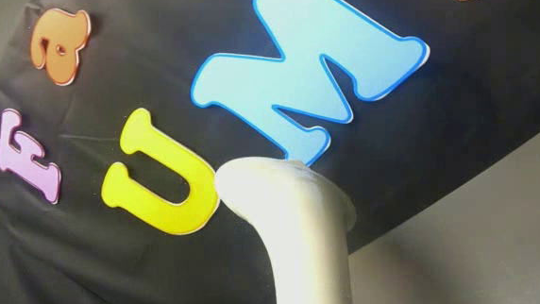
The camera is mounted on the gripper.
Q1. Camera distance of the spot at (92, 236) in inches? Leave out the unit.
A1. 31.4

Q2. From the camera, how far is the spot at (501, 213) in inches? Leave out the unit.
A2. 6.5

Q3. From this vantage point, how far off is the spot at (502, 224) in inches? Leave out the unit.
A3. 6.3

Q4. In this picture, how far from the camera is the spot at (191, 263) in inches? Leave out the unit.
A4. 29.3

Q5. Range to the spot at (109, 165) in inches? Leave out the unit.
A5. 27.1

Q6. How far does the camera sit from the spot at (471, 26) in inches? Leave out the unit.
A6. 15.2

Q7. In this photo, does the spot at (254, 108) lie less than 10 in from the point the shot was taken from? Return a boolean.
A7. false

